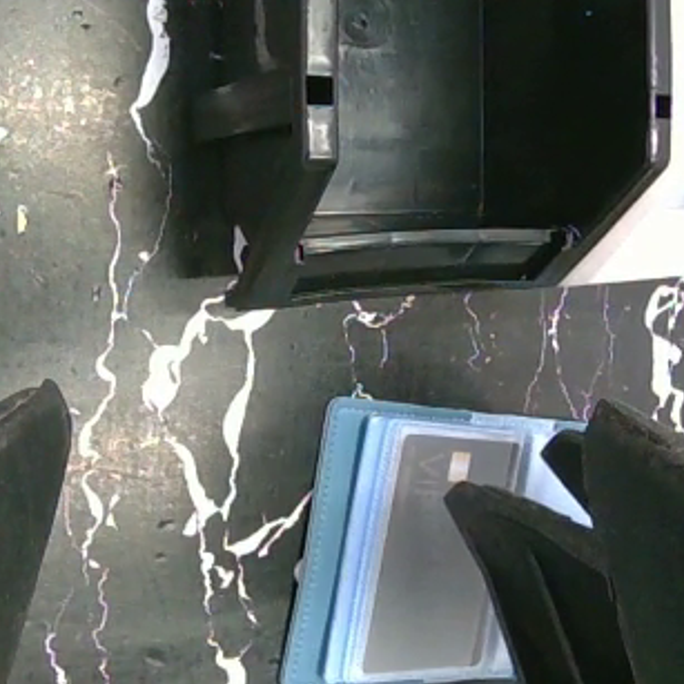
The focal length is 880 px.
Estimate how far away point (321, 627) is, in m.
0.298
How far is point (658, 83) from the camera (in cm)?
25.1
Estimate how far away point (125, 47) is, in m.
0.257
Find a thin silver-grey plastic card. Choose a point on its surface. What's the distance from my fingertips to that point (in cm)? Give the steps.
Where the fingertips would meet: pixel (321, 409), depth ≈ 14.9 cm
Thin silver-grey plastic card: pixel (428, 604), depth ≈ 31.2 cm
Ahead = object depth − fingertip depth = 31.2 − 14.9 = 16.3 cm
Right of the fingertips ≈ 3.7 cm
Down from the fingertips ≈ 9.1 cm
Total distance = √(ahead² + right² + down²) = √(16.3² + 3.7² + 9.1²) = 19.0 cm
